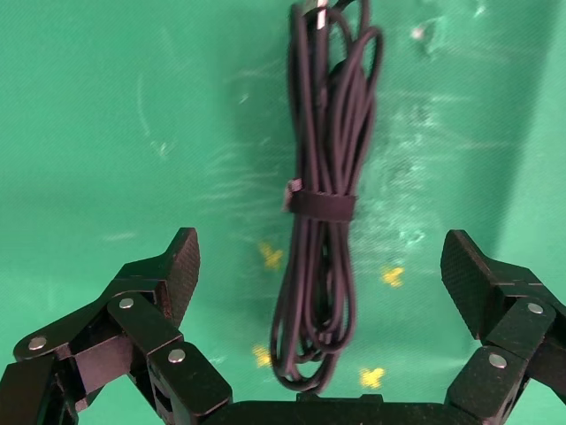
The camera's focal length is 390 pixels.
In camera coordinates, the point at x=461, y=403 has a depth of 71 mm.
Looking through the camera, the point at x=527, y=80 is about 169 mm away.
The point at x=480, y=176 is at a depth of 181 mm.
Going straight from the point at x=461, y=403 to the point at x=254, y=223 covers 143 mm.
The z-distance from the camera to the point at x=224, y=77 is 187 mm.
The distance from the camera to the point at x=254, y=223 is 202 mm.
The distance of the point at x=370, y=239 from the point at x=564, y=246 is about 96 mm.
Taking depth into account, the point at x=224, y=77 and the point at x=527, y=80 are 140 mm apart.
